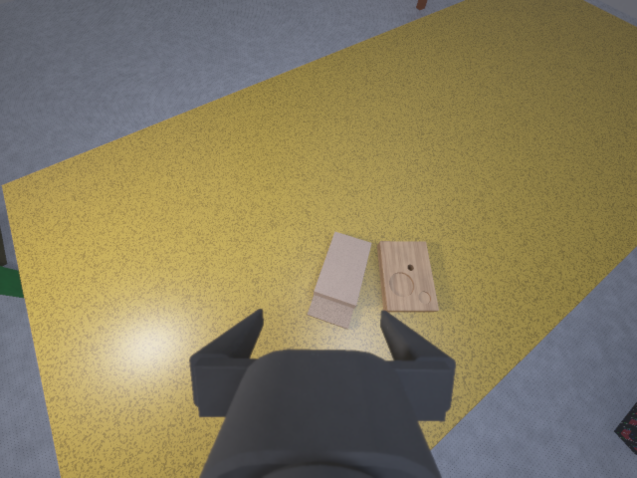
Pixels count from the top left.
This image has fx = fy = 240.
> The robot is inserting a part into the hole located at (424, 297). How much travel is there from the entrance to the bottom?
Around 0.4 cm
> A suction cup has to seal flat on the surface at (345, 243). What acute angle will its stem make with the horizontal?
Around 81°
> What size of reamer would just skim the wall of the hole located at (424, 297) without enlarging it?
Around 2.2 cm
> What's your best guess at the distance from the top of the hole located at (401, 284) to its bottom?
Around 0.6 cm
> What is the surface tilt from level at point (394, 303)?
Around 0°
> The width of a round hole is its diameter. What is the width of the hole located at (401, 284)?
Around 4.6 cm
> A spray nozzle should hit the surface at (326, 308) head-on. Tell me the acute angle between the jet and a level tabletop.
Around 90°
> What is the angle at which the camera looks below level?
Around 67°
